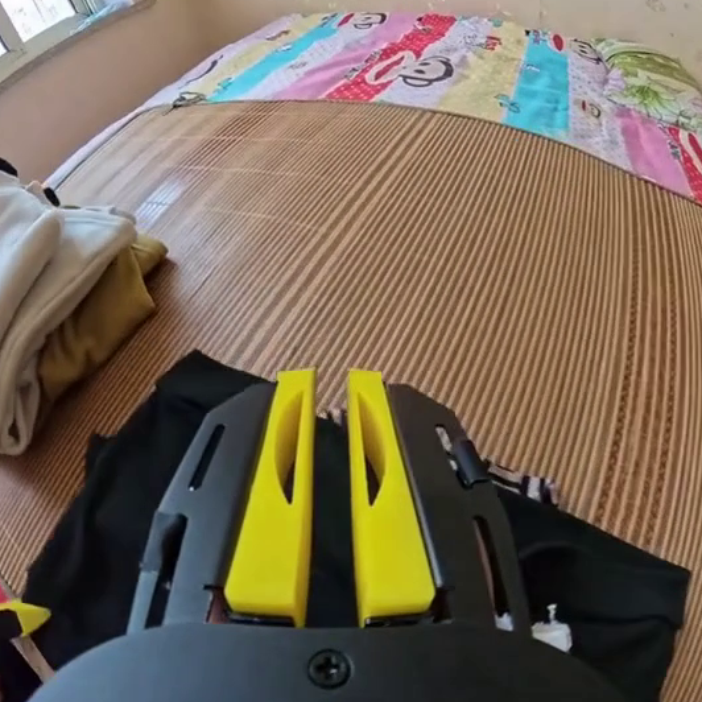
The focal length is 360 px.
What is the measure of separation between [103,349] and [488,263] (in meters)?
0.441

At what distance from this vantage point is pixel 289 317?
14.57 inches

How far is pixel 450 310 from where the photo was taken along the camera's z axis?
355 mm

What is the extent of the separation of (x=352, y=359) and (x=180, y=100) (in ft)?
2.969

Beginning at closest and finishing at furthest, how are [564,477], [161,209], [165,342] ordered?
[564,477] < [165,342] < [161,209]

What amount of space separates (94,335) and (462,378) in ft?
1.290

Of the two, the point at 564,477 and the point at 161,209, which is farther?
the point at 161,209

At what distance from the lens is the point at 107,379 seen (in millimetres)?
357

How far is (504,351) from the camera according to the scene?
0.329m

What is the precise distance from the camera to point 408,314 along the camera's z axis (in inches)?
14.10

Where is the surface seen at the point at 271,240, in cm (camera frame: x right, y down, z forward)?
(-9.6, -13.6, 43.4)

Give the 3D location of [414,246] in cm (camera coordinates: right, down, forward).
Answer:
(7.3, -11.8, 40.5)

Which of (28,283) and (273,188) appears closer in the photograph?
(28,283)

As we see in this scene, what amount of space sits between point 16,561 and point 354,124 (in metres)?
0.773

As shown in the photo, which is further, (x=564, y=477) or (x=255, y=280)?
(x=255, y=280)

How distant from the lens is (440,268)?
1.261 feet

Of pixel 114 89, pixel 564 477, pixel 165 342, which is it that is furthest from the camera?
pixel 114 89

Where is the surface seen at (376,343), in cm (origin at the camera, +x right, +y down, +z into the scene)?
(2.4, -0.7, 34.3)

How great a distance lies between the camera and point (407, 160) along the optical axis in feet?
1.623

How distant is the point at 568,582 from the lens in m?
0.205

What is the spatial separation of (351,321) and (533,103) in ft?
2.077

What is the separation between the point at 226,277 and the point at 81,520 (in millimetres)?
297

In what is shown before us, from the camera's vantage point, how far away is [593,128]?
0.549 m
